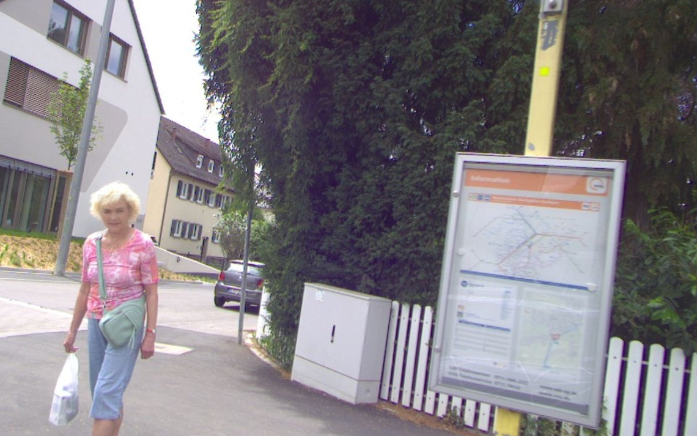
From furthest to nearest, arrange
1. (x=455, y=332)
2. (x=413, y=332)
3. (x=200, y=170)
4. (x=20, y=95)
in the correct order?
1. (x=200, y=170)
2. (x=20, y=95)
3. (x=413, y=332)
4. (x=455, y=332)

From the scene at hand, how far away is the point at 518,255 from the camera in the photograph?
2.34 metres

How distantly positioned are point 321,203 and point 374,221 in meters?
1.13

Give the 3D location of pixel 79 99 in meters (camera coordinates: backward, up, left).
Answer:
(-20.11, 3.99, 9.40)

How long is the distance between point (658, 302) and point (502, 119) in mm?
2156

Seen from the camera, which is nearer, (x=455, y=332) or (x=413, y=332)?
(x=455, y=332)

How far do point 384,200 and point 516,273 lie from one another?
14.4ft

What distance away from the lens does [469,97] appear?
6.47m

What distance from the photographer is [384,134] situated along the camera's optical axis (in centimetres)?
666

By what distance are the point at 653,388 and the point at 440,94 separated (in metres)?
3.10

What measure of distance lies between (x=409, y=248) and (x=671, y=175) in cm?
312

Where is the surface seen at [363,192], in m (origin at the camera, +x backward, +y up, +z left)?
(-6.96, 0.28, -0.15)

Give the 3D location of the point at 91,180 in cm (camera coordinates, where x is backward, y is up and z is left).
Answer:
(-2600, 163, 1158)

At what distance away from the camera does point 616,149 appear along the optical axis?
272 inches

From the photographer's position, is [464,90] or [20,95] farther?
[20,95]

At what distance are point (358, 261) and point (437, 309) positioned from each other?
1.13 metres

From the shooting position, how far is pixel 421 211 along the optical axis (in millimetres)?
6321

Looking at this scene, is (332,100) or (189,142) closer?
(332,100)

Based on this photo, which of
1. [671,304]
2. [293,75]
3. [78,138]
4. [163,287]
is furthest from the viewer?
[78,138]

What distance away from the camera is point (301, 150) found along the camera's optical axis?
24.1 feet

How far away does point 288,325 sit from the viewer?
7.78m

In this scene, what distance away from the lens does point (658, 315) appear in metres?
5.24

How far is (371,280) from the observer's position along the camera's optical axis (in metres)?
6.81
